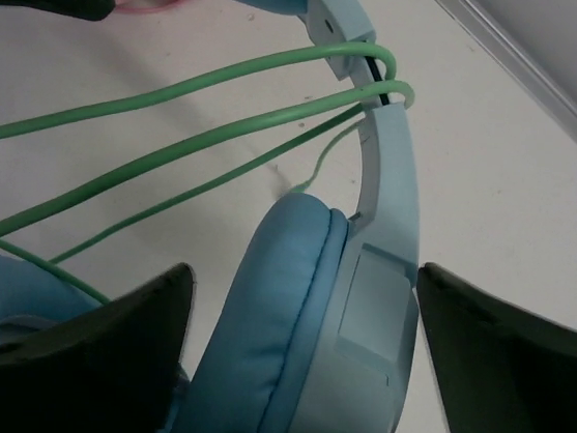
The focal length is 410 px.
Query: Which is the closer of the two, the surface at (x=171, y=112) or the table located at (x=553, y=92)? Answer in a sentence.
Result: The surface at (x=171, y=112) is nearer.
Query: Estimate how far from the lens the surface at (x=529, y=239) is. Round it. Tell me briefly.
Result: 0.42 m from the camera.
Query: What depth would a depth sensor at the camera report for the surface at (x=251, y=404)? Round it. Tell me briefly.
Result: 0.09 m, roughly.
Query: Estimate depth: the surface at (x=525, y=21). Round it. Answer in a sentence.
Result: I'd estimate 0.44 m.
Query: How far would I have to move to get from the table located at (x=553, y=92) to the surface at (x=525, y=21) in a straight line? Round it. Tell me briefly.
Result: Roughly 0.09 m in a straight line.
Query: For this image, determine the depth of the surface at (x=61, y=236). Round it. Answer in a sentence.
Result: That's 0.32 m.
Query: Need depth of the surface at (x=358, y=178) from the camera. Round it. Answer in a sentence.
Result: The depth is 0.38 m.
